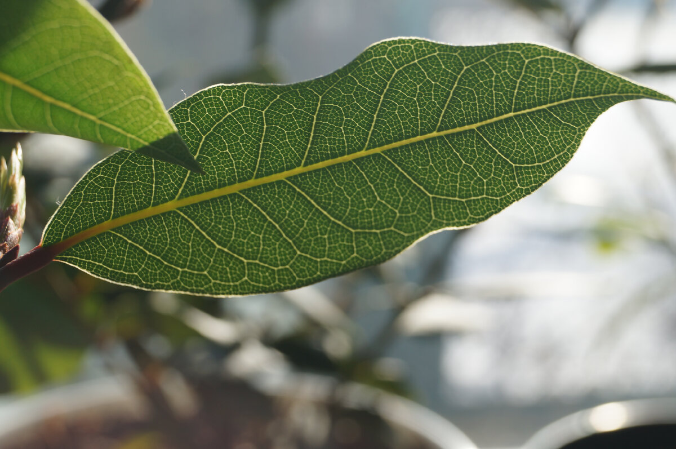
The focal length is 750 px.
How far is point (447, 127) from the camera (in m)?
0.093
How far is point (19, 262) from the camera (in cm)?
8.8
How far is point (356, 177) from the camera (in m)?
0.094
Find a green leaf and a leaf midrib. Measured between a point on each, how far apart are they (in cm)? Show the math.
Green leaf: at (336, 166), depth ≈ 9.5 cm
Leaf midrib: at (288, 174), depth ≈ 9.4 cm
Gap across the image ≈ 0.6 cm
Depth gap = 9.5 - 9.4 = 0.1 cm
Total distance = √(gap across the image² + depth gap²) = √(0.6² + 0.1²) = 0.6 cm
